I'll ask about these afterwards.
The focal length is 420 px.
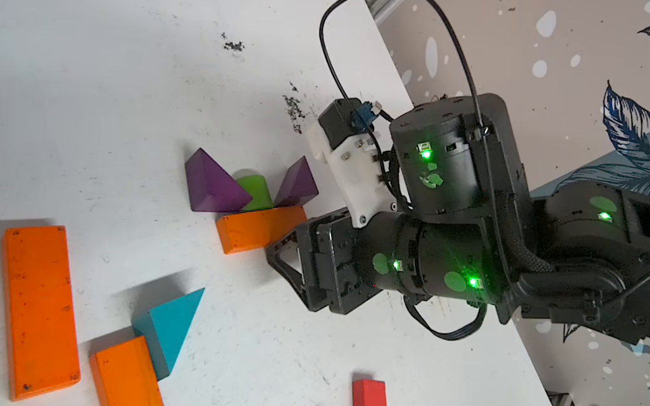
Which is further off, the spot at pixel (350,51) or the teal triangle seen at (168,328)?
spot at pixel (350,51)

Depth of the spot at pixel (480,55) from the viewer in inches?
26.7

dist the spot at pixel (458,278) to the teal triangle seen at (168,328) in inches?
7.4

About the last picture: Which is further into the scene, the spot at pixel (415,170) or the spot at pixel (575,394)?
spot at pixel (575,394)

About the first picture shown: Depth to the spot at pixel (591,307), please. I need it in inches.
8.1

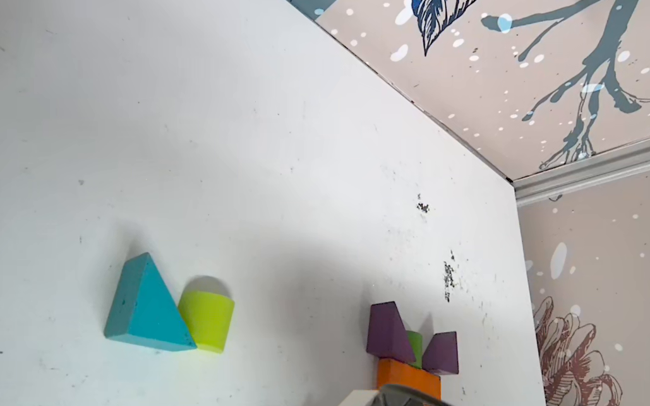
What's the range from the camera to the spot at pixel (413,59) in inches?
21.7

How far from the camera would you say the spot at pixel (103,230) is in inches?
10.4

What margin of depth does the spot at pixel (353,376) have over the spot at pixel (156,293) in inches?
5.1

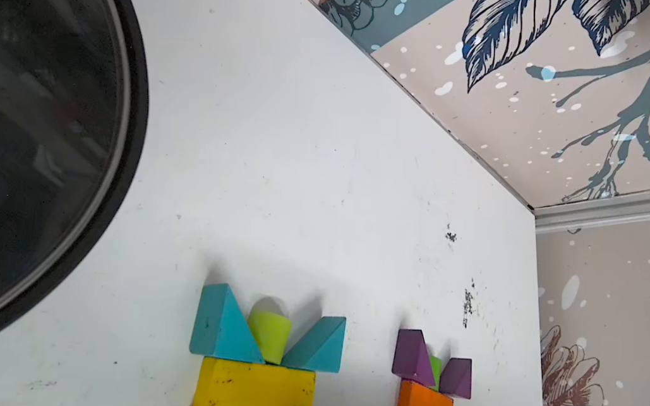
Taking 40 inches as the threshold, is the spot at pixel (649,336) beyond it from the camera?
no

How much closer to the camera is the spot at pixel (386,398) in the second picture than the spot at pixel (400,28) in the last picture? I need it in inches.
10.6

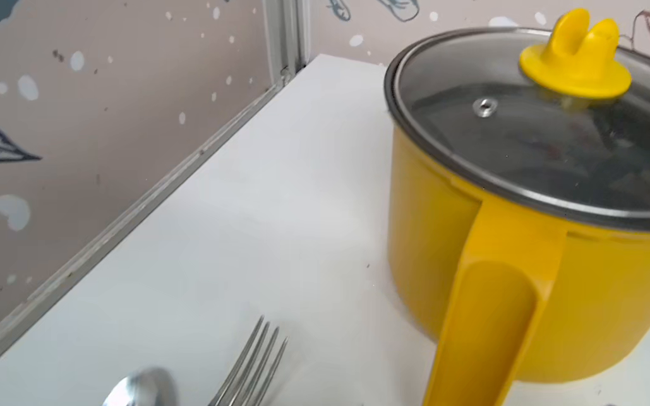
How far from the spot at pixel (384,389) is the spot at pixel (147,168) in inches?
11.5

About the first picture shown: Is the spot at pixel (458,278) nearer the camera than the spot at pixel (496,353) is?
yes

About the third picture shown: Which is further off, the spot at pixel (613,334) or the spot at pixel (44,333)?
spot at pixel (613,334)

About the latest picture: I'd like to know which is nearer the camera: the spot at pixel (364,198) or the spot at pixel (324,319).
spot at pixel (324,319)

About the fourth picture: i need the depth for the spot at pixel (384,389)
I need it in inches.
8.7

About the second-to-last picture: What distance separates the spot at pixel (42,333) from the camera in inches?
9.4

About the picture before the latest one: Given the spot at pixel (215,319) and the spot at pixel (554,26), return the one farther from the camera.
spot at pixel (554,26)

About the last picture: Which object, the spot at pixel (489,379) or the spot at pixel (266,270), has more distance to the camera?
spot at pixel (266,270)

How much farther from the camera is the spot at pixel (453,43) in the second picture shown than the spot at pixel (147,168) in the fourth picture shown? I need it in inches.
4.6

